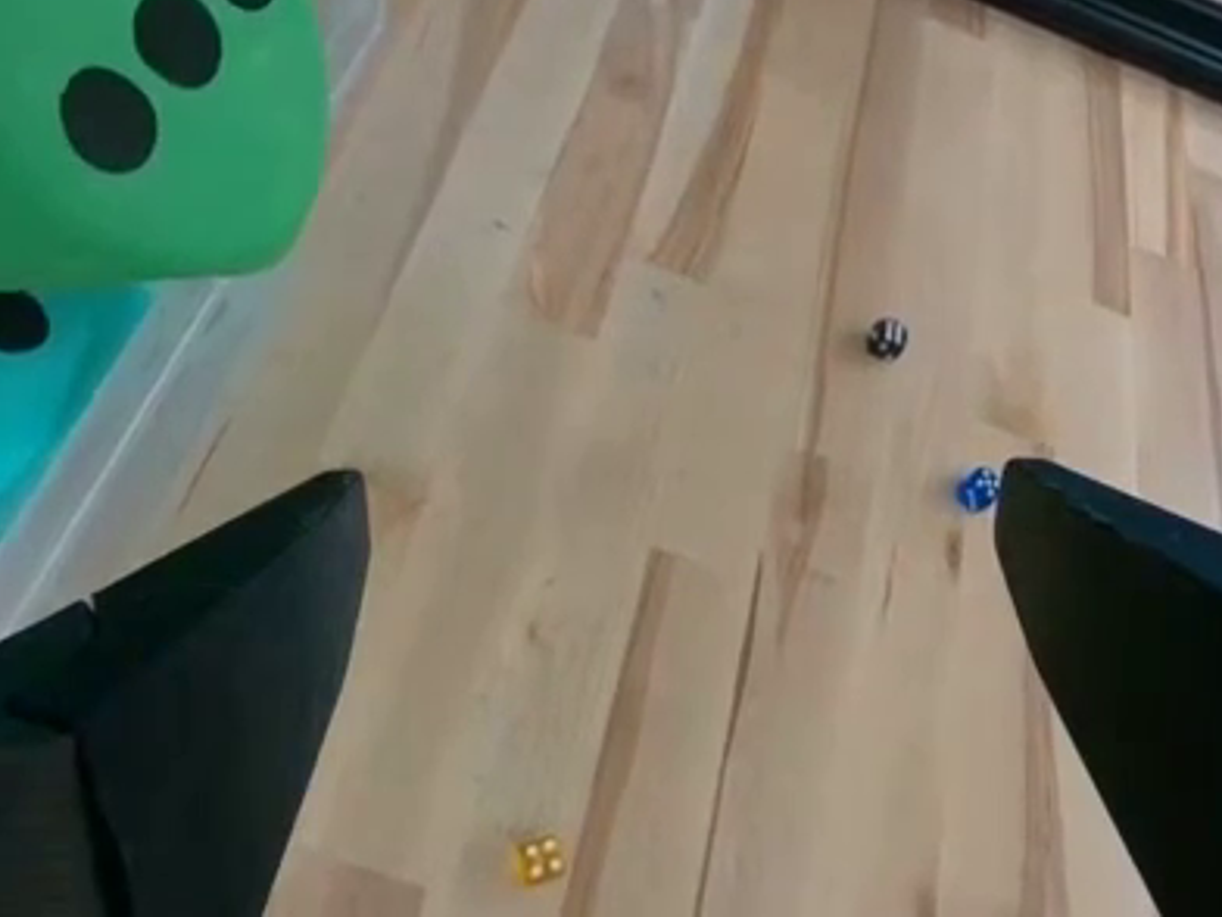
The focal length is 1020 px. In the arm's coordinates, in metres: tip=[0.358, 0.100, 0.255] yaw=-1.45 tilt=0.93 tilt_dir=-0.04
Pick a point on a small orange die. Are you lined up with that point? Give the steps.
Small orange die: pixel (537, 856)
Going straight down, the gripper lands at: (471, 830)
Gap right in the image ≈ 0.022 m
Gap up in the image ≈ -0.007 m
Image right, in the arm's axes = (cos(yaw), sin(yaw)) = (cos(-1.45), sin(-1.45)) = (0.121, -0.993)
Image up, in the arm's axes = (-sin(yaw), cos(yaw)) = (0.993, 0.121)
Move = gap right × image right + gap up × image up = 0.022 × (0.121, -0.993) + (-0.007) × (0.993, 0.121) = (-0.004, -0.023) m
Target = tip + move = (0.358, 0.100) + (-0.004, -0.023) = (0.354, 0.077) m
Distance to move = √((-0.004)² + (-0.023)²) = 0.023 m
Lined up (within 0.02 m)? 0.023 ≥ 0.02, so no
